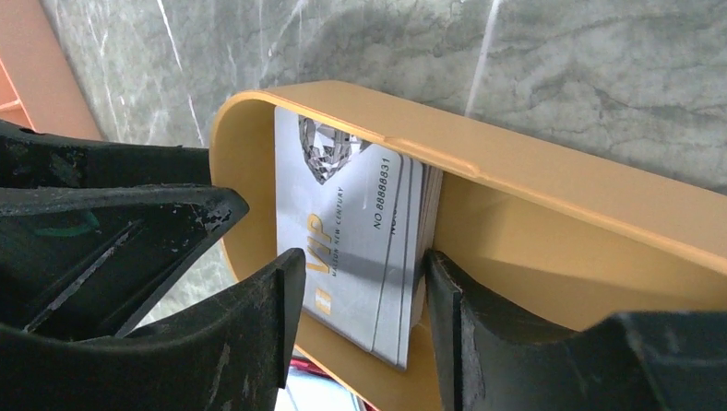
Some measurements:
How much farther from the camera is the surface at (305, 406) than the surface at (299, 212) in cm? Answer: 11.1
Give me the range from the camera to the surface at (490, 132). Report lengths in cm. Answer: 11.3
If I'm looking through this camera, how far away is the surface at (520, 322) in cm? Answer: 7.5
